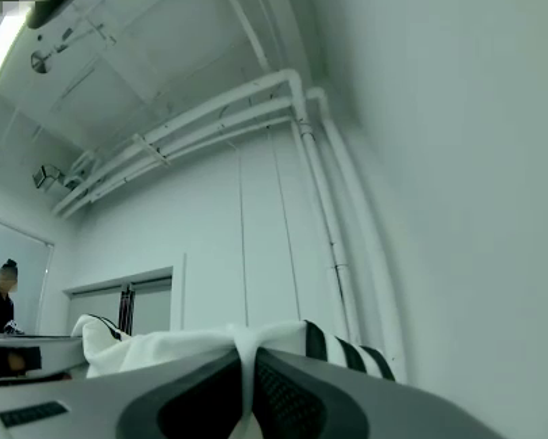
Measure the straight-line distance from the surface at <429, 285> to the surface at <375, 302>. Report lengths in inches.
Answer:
About 12 inches
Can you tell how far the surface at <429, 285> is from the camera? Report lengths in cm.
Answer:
About 87 centimetres
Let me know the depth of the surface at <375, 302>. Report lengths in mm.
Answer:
About 924 millimetres
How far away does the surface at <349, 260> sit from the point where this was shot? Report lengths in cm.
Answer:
About 106 centimetres
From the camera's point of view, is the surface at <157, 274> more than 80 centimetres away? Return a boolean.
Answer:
True
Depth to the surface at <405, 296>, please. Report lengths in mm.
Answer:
About 891 millimetres
